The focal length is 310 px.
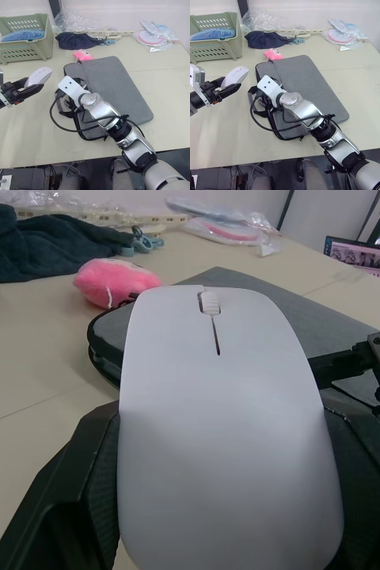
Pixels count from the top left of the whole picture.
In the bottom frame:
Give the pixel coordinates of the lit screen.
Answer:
(358, 257)

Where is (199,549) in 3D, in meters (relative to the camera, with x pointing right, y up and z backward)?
(0.002, -0.037, -0.068)

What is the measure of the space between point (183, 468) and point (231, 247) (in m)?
0.64

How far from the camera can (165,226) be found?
0.62m

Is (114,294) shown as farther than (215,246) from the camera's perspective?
No

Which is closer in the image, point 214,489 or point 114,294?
point 214,489

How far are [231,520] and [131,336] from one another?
5.9 cm

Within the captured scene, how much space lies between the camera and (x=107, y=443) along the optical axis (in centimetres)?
7.0

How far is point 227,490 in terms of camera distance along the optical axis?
0.227 ft

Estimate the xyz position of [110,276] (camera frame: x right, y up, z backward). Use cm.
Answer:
(-8.7, 11.3, -34.1)

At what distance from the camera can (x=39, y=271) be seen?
0.39 meters

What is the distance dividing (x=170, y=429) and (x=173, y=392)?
0.01m

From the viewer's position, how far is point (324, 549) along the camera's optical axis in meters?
0.07

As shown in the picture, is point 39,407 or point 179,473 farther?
point 39,407

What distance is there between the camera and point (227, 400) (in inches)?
3.03

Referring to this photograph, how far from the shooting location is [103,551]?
0.207 feet

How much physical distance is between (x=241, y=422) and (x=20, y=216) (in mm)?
471

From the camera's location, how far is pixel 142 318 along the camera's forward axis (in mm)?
102

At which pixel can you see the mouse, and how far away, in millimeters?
(221, 427), 74 millimeters
